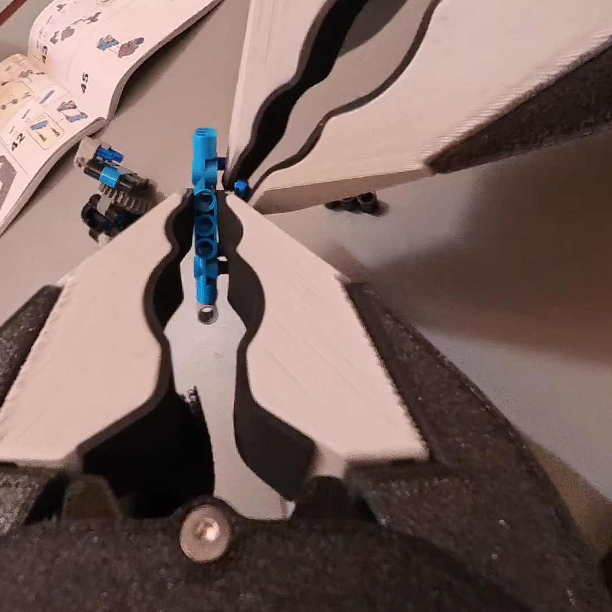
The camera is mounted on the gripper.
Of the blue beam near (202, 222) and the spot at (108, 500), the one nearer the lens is the spot at (108, 500).
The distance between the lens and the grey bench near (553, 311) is 0.170 m.
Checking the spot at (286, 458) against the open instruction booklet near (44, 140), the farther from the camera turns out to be the open instruction booklet near (44, 140).
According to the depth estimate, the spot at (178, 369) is 0.192 m from the camera.
